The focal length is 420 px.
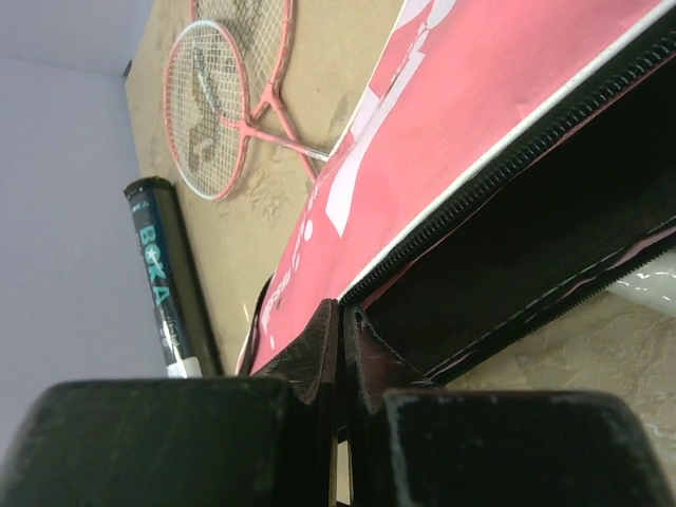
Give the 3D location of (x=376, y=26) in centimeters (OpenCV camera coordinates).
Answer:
(2.1, -16.5, 29.1)

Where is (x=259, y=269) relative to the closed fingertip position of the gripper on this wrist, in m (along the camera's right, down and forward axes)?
(-0.095, -0.007, 0.312)

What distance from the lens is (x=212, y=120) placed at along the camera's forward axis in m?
0.487

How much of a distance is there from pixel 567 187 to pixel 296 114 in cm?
26.4

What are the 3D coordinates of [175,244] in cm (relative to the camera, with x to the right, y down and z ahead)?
(-24.4, -2.2, 59.3)

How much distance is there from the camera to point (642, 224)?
0.533ft

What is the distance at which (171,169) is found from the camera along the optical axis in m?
0.646

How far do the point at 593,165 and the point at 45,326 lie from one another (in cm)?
77.8

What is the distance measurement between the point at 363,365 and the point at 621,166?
0.484 feet

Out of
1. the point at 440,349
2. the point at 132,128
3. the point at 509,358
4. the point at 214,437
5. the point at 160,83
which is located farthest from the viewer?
the point at 132,128

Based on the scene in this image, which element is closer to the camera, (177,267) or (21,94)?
(177,267)

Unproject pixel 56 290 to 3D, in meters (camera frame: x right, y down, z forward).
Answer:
(-0.481, 0.051, 0.681)

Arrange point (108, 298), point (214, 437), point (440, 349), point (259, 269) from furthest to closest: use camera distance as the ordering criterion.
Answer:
point (108, 298) → point (259, 269) → point (440, 349) → point (214, 437)

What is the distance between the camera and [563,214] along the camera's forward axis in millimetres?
178

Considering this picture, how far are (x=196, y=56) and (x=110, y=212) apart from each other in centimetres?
39.3

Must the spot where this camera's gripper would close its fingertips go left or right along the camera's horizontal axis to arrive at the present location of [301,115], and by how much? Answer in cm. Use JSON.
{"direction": "left", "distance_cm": 3.9}

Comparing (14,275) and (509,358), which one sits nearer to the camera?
(509,358)

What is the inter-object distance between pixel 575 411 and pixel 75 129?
92.9 centimetres

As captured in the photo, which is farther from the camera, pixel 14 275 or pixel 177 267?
pixel 14 275

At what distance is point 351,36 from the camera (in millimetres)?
312

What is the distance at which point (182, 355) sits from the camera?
1.788 ft

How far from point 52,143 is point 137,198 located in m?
0.288

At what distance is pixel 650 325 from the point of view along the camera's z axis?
187 millimetres

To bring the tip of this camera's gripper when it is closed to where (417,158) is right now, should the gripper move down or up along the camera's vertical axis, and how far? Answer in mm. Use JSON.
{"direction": "up", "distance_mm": 49}

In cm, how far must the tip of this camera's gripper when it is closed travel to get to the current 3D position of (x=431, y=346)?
7.5

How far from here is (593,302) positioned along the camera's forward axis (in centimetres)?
20.4

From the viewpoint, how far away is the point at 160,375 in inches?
29.15
